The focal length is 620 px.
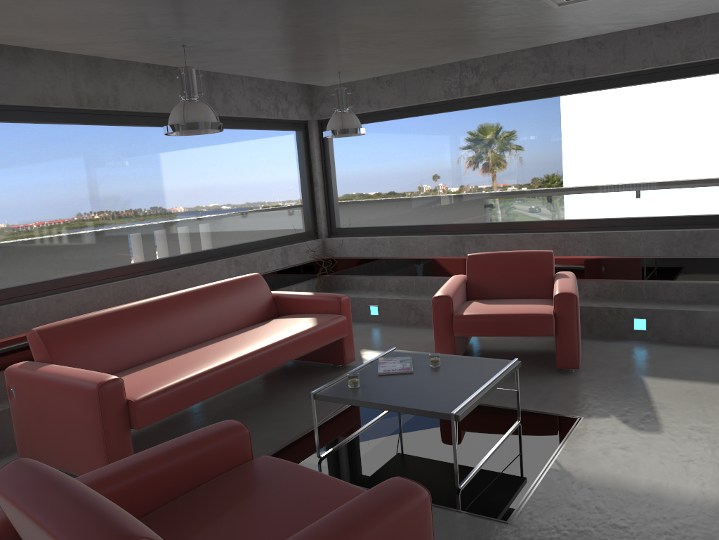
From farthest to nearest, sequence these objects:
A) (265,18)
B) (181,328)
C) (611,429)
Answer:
1. (181,328)
2. (611,429)
3. (265,18)

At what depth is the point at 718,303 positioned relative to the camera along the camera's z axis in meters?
5.64

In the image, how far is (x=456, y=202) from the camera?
23.4 feet

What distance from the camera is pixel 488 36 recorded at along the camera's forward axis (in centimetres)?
462

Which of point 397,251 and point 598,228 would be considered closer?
point 598,228

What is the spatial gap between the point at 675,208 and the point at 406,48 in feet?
10.2

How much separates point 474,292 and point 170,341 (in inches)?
109

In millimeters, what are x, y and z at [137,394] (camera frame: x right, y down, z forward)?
(-1337, 750, 3746)

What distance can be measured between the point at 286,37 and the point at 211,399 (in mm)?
2876

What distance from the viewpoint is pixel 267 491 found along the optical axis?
241 centimetres

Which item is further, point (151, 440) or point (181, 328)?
point (181, 328)

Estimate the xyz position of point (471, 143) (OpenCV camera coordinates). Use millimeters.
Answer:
(1245, -1409, 6921)

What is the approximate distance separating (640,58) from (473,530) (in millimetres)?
4673

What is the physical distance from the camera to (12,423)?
4.12m

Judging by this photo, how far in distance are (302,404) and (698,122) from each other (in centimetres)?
437

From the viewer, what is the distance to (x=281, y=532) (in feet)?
7.00

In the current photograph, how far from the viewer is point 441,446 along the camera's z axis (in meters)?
3.87

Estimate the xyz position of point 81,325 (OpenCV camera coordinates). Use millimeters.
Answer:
(-1943, 386, 4356)

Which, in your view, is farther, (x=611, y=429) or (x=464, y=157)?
(x=464, y=157)

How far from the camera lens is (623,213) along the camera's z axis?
6.19 m

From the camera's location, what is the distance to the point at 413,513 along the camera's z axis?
77.9 inches

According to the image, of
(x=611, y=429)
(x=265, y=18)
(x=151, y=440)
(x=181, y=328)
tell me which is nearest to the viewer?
(x=265, y=18)

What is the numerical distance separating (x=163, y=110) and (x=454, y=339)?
3437 mm
